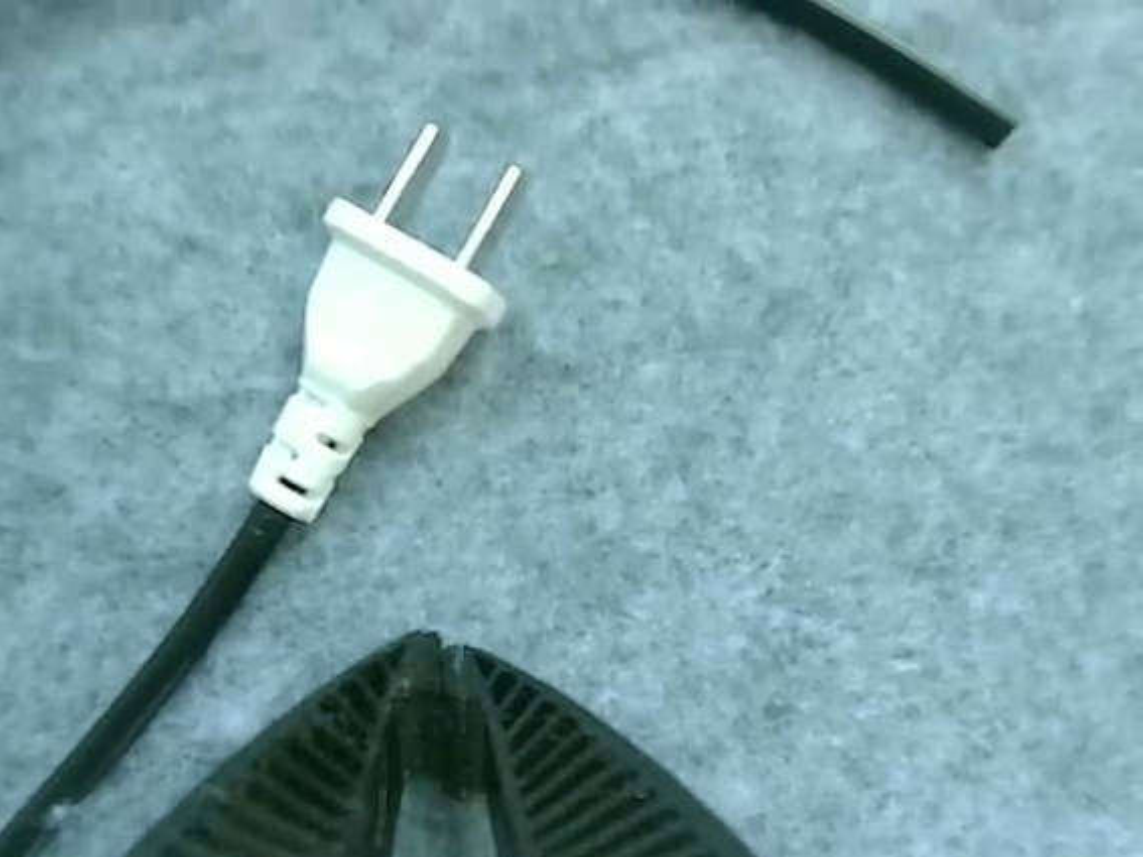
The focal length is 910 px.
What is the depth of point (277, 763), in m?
0.10
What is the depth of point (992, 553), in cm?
12.6
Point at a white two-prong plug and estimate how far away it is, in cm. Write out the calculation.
Position in the image: (398, 307)
Edge pixels: (307, 306), (461, 349)
Apparent size = √((461 − 307)² + (349 − 306)²) = 160 px
Actual size ≈ 2.0 cm
Distance from the camera = focal length × actual size ÷ apparent size = 910 × 2.0 ÷ 160 = 11.4 cm
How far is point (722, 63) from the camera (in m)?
0.13
